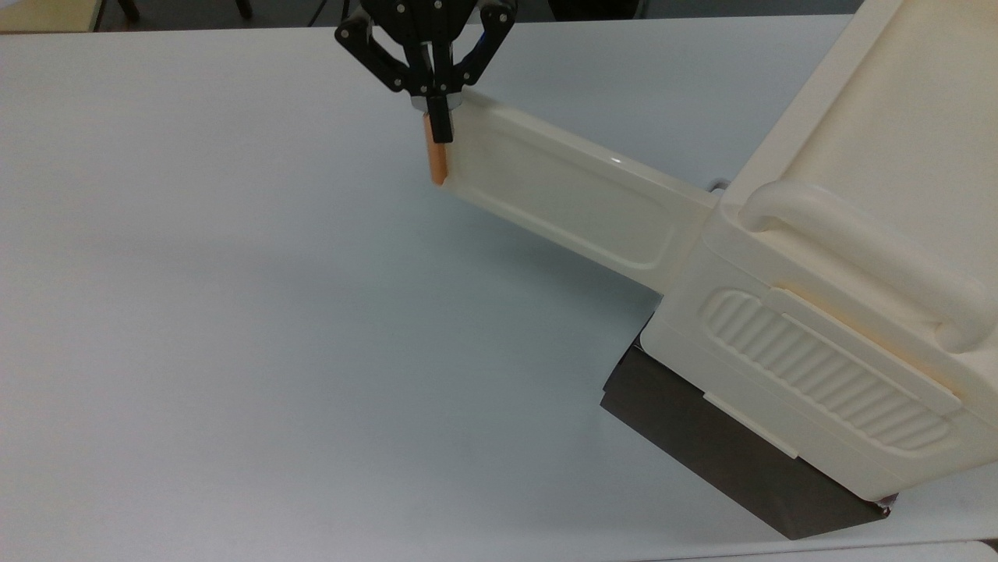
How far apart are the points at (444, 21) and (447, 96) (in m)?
0.057
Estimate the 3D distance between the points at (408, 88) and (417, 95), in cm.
0.9
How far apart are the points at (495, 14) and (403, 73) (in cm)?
7.9
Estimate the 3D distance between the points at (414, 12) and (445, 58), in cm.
3.6
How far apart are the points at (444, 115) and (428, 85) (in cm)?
2.6
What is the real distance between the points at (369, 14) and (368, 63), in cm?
3.3
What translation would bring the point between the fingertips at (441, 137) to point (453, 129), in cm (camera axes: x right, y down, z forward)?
1.0, -0.4, -1.1
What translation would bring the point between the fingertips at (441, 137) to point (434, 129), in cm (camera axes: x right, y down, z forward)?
-0.4, -0.3, -1.5
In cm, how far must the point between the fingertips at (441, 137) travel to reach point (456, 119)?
2.3
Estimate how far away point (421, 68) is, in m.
0.494
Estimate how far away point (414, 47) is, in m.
0.481
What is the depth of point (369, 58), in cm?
49.0
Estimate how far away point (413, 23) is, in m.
0.477
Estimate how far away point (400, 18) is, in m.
0.468
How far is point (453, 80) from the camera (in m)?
0.503
